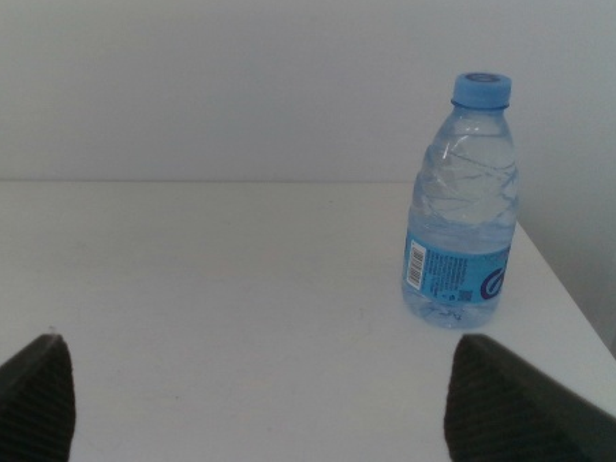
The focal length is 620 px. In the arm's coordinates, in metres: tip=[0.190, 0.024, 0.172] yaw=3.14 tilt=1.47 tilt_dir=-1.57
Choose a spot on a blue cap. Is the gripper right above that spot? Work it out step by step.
Blue cap: at (481, 92)
Where the gripper would land: below the picture
Gap right in the picture ≈ 0.136 m
Gap up in the picture ≈ 0.255 m
Picture right, in the arm's axes = (cos(yaw), sin(yaw)) = (cos(3.14), sin(3.14)) = (-1.000, 0.002)
Picture up, in the arm's axes = (-sin(yaw), cos(yaw)) = (-0.002, -1.000)
Move = gap right × picture right + gap up × picture up = 0.136 × (-1.000, 0.002) + 0.255 × (-0.002, -1.000) = (-0.137, -0.255) m
New position = tip + move = (0.190, 0.024) + (-0.137, -0.255) = (0.053, -0.231) m
Distance to move = √((-0.137)² + (-0.255)²) = 0.289 m
Lined up (within 0.02 m)? 0.289 ≥ 0.02, so no
